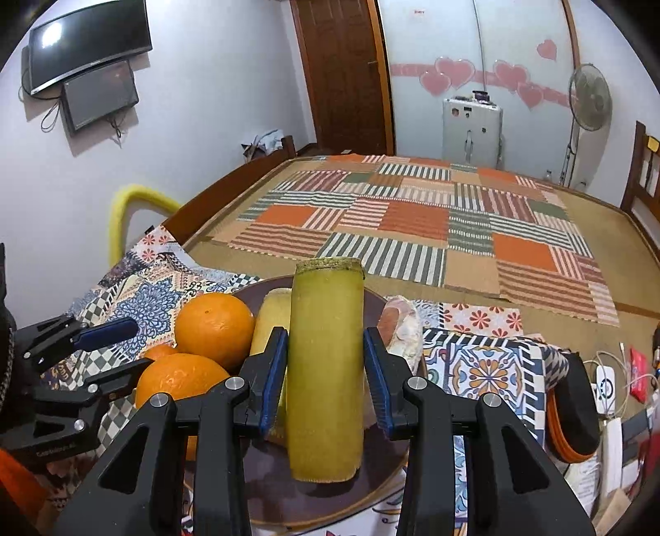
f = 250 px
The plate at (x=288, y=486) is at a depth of 4.2in.
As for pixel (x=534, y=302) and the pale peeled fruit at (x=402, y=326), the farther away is pixel (x=534, y=302).
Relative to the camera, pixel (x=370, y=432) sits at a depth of 5.0in.
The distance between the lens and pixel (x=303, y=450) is 3.6in.
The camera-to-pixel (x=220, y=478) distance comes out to 1.6in.
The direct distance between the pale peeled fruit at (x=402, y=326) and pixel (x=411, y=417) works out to 3.4in.
